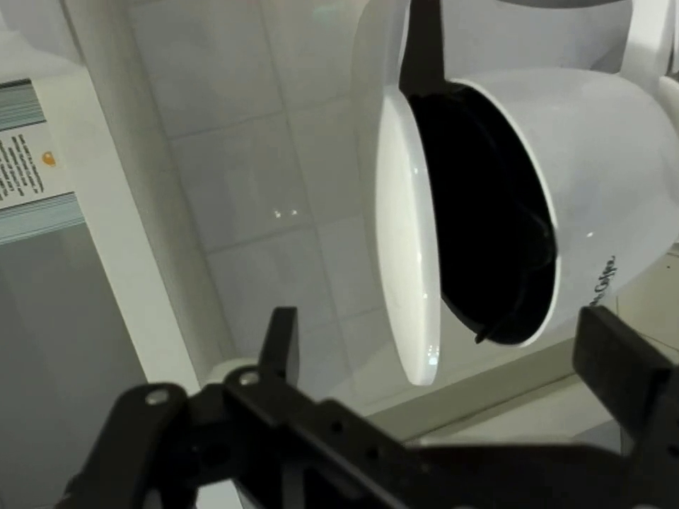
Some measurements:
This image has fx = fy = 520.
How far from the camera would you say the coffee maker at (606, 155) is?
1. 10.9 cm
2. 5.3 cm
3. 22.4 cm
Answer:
3
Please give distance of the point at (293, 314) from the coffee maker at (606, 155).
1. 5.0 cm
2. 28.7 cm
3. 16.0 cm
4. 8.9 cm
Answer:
3
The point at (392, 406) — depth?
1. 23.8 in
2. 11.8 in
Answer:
1
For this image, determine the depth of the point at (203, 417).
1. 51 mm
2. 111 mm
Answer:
2
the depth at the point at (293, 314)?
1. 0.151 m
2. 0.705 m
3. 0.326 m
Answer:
1
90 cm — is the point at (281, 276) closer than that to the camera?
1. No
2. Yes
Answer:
2
